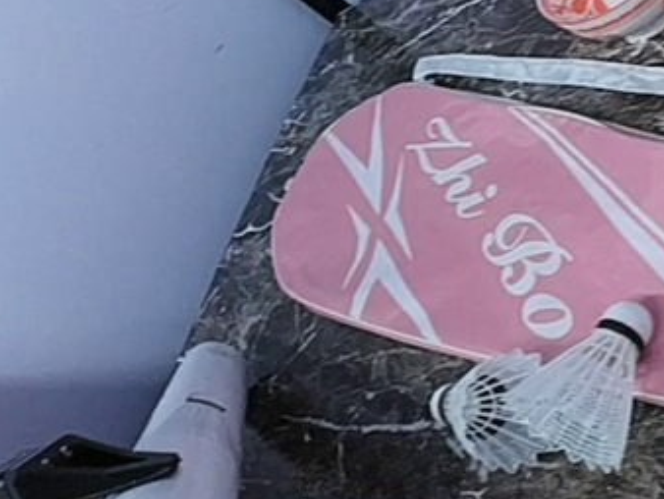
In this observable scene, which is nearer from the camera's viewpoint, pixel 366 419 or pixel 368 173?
pixel 366 419

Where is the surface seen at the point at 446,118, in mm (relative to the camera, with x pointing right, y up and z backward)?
(89, 102, -514)

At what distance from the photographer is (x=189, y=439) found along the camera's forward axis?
0.35 meters

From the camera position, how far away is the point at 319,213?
2.068ft

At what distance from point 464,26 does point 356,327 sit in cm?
30.2

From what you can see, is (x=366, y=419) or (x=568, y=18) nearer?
(x=568, y=18)

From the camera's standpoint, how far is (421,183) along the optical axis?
20.79 inches

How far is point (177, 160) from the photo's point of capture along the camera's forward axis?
0.82 m

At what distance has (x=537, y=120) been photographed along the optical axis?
433 millimetres

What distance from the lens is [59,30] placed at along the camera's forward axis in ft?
2.41

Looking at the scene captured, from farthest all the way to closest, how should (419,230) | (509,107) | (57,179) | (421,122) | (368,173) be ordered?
(57,179), (368,173), (421,122), (419,230), (509,107)

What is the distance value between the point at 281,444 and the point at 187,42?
537 mm

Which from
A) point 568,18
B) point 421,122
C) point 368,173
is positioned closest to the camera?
point 568,18

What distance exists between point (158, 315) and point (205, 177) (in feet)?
0.59

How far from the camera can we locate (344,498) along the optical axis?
0.44 meters

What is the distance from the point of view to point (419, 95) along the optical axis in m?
0.56

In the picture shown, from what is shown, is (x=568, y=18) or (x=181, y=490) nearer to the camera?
(x=181, y=490)

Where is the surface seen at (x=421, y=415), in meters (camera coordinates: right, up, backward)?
(0.055, -0.106, -0.419)

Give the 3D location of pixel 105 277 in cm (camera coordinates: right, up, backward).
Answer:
(-26.7, -3.6, -76.4)

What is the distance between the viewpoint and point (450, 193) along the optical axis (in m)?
0.49

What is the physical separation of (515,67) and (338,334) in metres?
0.25

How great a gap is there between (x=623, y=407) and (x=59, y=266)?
25.24 inches

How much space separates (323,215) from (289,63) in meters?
0.37
